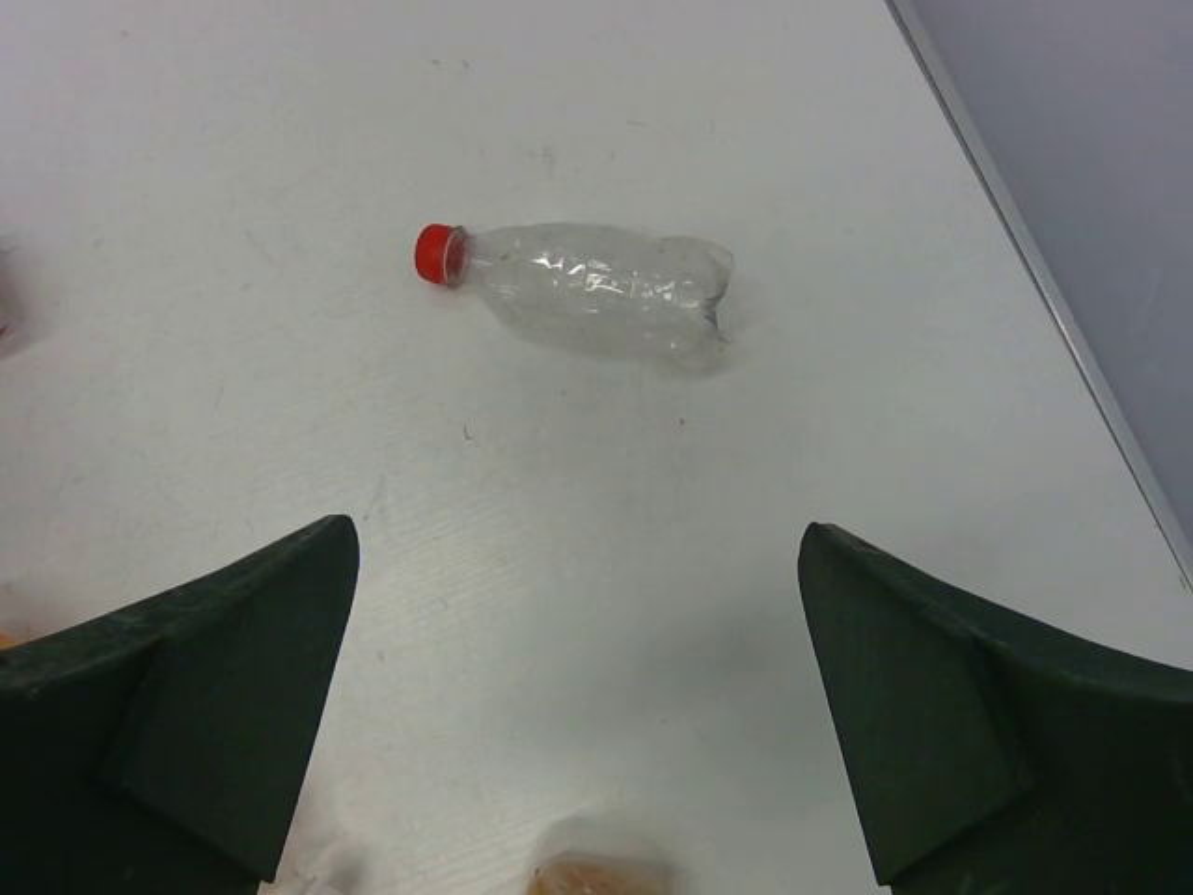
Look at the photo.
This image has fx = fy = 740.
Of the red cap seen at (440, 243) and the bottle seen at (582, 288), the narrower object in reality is the red cap.
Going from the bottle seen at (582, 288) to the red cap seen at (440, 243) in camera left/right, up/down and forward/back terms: 72 millimetres to the left, 26 millimetres up and 16 millimetres forward.
